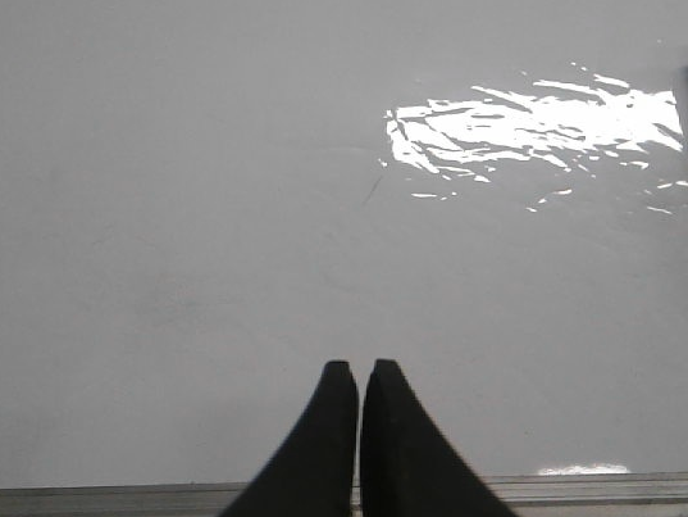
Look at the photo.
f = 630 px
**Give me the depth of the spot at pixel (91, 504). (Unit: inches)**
9.8 inches.

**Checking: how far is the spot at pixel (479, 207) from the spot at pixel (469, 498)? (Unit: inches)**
8.6 inches.

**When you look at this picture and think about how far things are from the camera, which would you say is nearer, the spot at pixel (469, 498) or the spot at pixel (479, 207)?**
The spot at pixel (469, 498).

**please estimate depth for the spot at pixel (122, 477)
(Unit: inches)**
9.9 inches.

